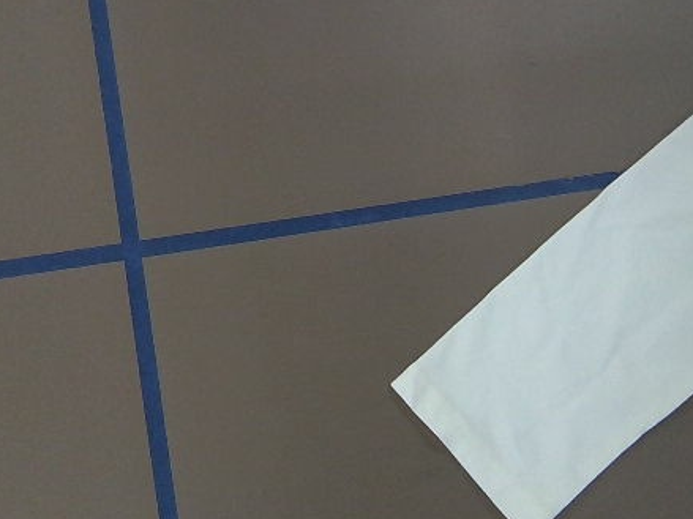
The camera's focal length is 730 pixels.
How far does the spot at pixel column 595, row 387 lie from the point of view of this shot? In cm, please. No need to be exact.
roughly 44 centimetres
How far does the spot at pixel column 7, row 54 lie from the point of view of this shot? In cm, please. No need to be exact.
roughly 42 centimetres
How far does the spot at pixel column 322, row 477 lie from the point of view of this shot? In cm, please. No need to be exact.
roughly 42 centimetres
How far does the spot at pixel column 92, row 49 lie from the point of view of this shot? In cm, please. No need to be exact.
roughly 42 centimetres
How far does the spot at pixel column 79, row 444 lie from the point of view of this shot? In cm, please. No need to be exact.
roughly 40 centimetres
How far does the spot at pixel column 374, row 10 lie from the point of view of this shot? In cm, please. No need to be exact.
roughly 45 centimetres
